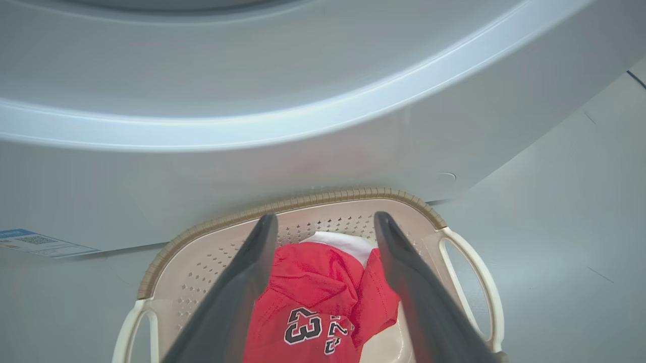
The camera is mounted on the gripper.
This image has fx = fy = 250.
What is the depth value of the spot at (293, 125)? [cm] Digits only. 16.2
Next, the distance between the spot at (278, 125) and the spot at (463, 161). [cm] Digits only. 20.2
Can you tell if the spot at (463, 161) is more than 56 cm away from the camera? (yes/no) No.
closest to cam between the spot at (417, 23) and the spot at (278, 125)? spot at (417, 23)
